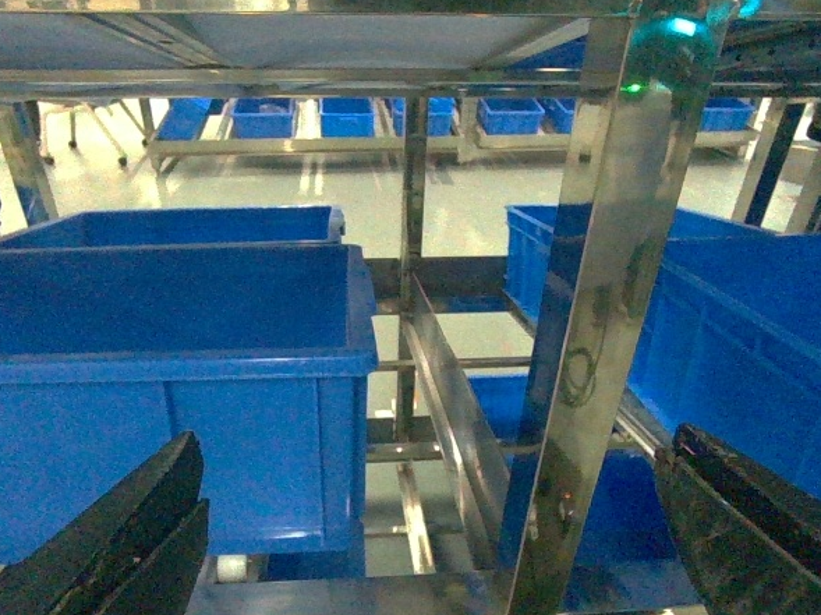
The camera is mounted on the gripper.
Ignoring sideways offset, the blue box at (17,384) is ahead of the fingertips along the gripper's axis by 8.7 in.
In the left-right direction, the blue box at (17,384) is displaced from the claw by 10.0 in left.
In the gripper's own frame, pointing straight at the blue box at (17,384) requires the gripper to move down.
